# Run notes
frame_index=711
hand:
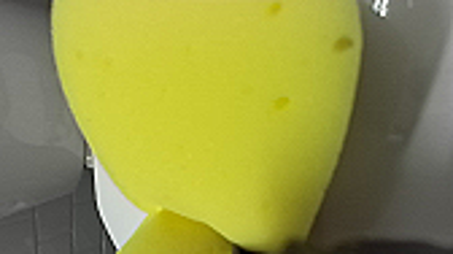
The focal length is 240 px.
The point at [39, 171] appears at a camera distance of 40 cm.
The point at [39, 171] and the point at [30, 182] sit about 2 cm from each other.
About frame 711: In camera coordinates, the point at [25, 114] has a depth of 37 cm.
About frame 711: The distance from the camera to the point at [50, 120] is 39 cm.
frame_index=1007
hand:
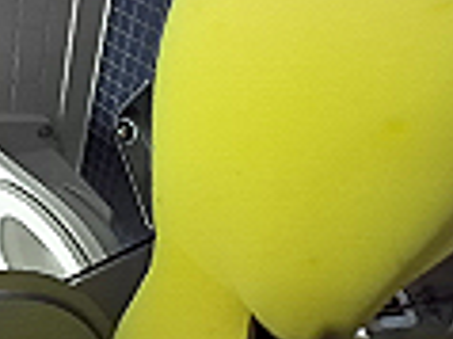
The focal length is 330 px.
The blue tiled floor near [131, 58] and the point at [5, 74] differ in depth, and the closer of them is the point at [5, 74].
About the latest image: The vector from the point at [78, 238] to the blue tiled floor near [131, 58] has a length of 59 cm.
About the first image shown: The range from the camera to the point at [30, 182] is 40 cm.
